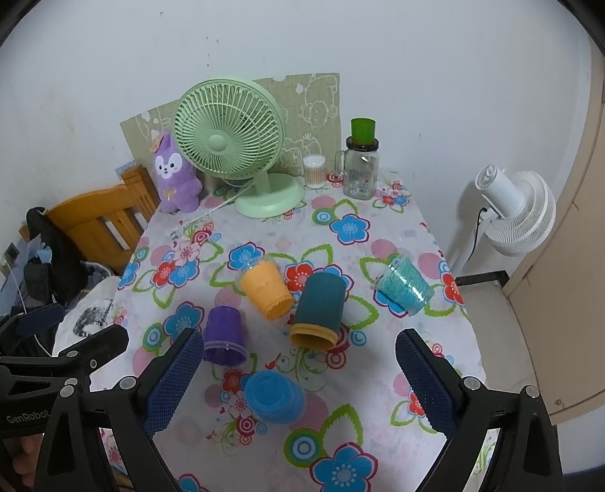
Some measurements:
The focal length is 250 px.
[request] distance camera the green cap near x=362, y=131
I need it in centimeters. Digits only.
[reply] 46.3
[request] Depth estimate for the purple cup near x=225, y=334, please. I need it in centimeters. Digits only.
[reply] 29.7
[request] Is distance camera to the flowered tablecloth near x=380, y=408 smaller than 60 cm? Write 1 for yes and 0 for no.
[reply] 1
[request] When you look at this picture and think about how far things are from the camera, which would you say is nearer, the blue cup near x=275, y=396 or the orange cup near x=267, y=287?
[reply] blue cup
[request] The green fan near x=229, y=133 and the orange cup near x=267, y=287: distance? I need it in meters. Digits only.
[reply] 0.259
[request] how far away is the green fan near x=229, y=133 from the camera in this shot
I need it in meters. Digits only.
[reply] 0.368
